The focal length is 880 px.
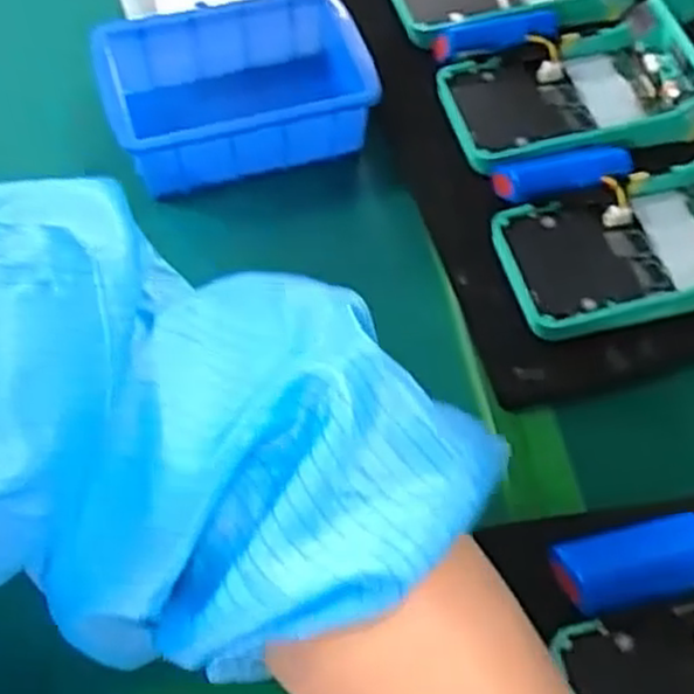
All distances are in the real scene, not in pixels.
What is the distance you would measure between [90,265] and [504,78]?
32.8 cm

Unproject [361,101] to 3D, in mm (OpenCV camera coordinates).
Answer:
(8, -132, 468)

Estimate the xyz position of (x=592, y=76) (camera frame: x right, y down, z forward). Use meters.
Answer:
(0.145, -0.159, 0.508)

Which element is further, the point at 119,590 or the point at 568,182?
the point at 568,182

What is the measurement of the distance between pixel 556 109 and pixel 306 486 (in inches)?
13.57

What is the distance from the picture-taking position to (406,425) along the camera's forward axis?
242 millimetres

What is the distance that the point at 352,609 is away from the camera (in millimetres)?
227

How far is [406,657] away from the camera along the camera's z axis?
9.23 inches

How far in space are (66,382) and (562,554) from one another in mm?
227

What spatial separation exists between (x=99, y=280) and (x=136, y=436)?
0.044 m

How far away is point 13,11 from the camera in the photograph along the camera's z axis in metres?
0.686

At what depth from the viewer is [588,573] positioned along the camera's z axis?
1.168 ft

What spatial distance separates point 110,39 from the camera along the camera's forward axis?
48.4 cm

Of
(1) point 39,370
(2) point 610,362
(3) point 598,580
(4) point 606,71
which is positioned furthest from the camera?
(4) point 606,71

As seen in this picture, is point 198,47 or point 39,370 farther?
point 198,47

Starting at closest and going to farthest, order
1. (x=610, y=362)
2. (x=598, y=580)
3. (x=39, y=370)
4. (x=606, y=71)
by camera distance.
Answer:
1. (x=39, y=370)
2. (x=598, y=580)
3. (x=610, y=362)
4. (x=606, y=71)

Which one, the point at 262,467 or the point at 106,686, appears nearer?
the point at 262,467

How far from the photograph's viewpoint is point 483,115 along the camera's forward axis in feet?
1.611

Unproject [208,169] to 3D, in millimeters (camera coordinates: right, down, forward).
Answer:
(-76, -97, 482)

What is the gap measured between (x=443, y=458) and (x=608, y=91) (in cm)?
34.2

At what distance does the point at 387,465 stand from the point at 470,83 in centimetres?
31.9

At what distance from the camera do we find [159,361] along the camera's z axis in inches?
9.65

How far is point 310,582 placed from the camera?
22.4 centimetres
